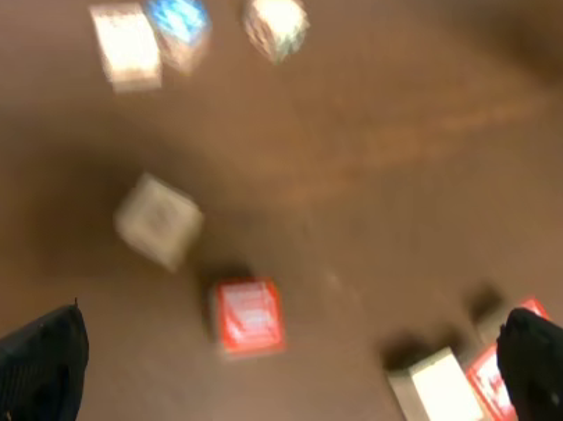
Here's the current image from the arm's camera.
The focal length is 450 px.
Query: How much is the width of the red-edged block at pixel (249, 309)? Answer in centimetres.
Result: My estimate is 3.3 cm.
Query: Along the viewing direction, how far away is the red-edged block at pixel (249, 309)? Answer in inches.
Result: The camera is 9.0 in from the red-edged block at pixel (249, 309).
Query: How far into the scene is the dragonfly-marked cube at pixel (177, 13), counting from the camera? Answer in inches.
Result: Its depth is about 11.5 in.
